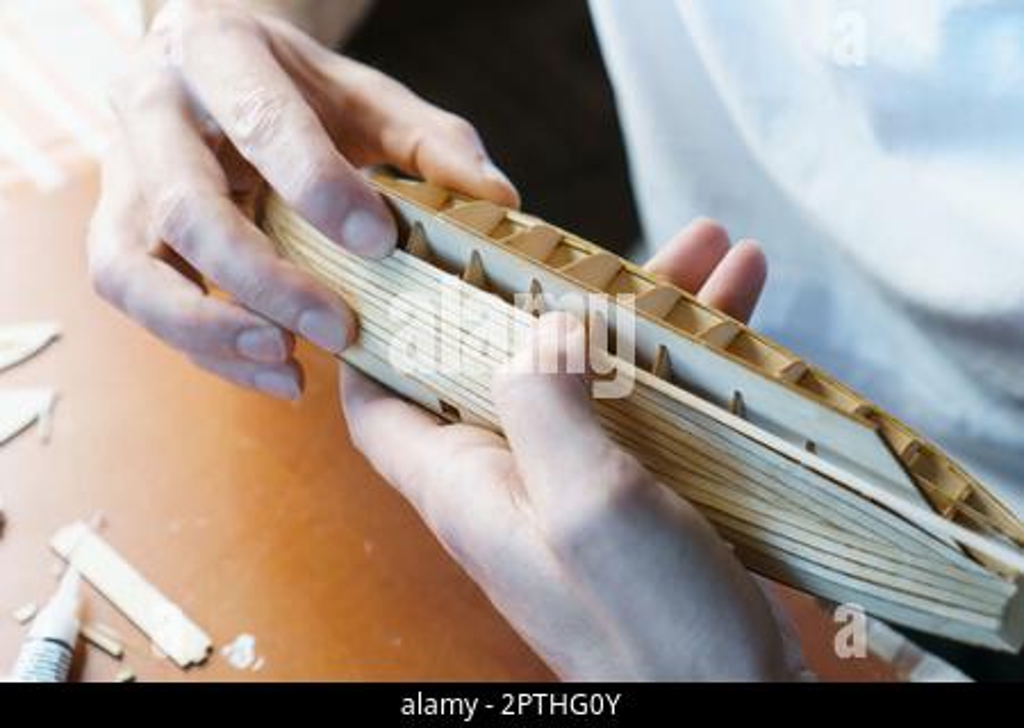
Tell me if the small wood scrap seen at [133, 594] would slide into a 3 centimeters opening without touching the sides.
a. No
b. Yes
b. Yes
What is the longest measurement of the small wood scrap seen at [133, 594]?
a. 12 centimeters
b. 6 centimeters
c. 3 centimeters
b. 6 centimeters
